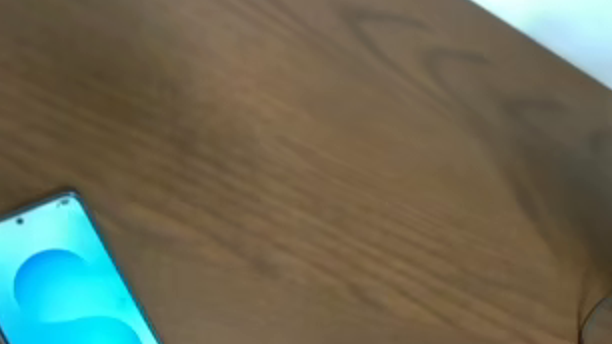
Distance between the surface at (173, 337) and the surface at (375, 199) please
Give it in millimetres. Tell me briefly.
Roughly 194 millimetres.
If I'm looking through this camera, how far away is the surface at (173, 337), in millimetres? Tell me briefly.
Around 411 millimetres.
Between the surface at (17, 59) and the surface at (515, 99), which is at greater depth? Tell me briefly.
The farther one is the surface at (515, 99).
